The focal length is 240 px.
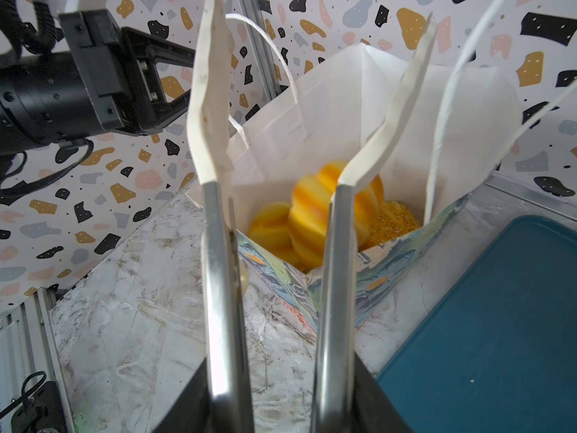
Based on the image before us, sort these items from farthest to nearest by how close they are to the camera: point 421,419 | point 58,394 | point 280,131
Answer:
point 58,394, point 421,419, point 280,131

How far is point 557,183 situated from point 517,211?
7.6cm

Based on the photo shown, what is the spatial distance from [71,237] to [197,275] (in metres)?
0.32

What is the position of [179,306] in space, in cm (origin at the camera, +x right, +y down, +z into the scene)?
(-19.4, 14.9, 42.8)

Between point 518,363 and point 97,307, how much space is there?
0.66 meters

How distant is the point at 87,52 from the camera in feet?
0.48

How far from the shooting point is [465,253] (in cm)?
37.0

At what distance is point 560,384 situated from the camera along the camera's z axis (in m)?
0.27

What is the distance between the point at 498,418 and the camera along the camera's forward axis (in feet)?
0.89

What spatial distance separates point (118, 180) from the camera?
1.770ft

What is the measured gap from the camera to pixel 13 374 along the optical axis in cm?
42.7

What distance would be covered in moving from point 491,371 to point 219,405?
1.195 feet

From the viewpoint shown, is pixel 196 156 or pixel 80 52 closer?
pixel 196 156

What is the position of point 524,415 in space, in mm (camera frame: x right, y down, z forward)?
(251, 198, 268)

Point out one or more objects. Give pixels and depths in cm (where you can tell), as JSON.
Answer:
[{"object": "striped croissant", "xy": [318, 217]}, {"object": "flat dark-blue tray", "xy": [522, 318], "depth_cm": 31.0}]

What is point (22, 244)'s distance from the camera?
1.533 ft

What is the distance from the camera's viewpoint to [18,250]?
0.47 meters

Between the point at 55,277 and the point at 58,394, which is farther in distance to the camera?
the point at 55,277
